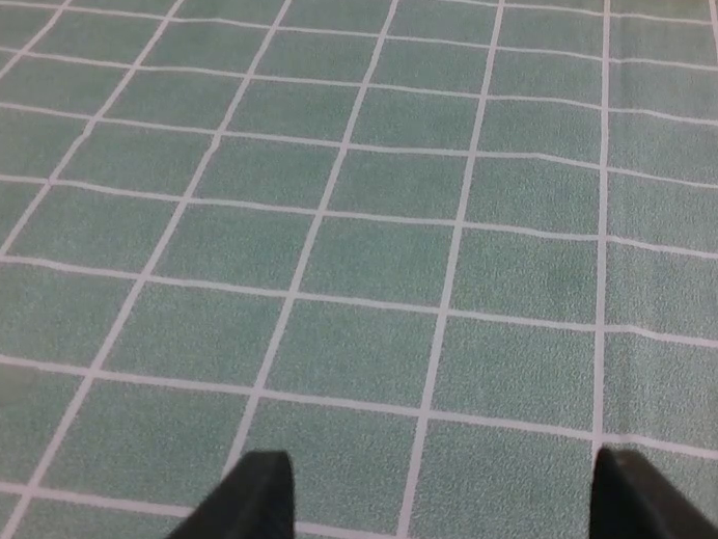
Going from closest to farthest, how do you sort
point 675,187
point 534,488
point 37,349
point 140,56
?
point 534,488, point 37,349, point 675,187, point 140,56

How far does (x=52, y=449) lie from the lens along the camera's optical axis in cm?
26.0

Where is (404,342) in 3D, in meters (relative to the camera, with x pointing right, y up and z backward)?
(0.014, -0.022, -0.286)

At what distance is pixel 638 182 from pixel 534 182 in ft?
0.126

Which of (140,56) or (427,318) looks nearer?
(427,318)

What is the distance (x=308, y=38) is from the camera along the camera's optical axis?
41.3 centimetres

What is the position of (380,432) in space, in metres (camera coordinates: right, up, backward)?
(0.006, -0.046, -0.262)

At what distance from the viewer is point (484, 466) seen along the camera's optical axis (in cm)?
25.3

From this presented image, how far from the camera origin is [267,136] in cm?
36.2

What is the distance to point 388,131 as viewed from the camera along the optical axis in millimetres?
363

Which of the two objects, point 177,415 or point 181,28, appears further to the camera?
point 181,28

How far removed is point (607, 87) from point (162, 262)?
0.196 m

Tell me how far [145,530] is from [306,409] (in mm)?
54

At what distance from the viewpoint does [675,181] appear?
0.340 metres

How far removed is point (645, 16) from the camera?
426mm

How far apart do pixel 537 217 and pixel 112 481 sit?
0.542 ft

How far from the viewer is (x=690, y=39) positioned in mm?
410

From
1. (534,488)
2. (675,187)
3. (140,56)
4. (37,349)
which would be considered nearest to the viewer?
(534,488)

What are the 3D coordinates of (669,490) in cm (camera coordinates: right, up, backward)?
(3.4, -2.5, -10.2)

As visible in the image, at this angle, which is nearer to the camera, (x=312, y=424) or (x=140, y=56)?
(x=312, y=424)

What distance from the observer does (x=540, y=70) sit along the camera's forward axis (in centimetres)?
39.4

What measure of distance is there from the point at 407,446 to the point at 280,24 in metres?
0.233

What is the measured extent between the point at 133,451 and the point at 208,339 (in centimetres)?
4.3
